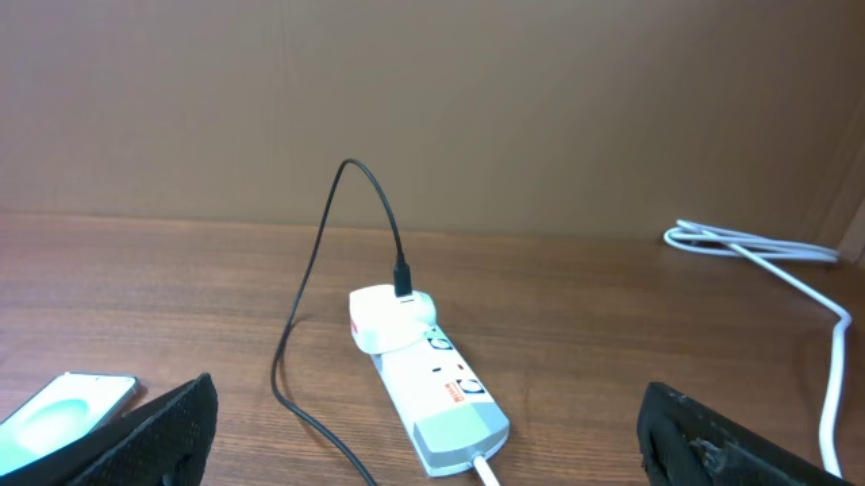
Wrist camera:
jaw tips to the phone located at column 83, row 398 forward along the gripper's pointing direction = 17.1 centimetres
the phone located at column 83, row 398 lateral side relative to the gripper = left
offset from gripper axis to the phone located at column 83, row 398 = left 25.7 centimetres; down 16.9 centimetres
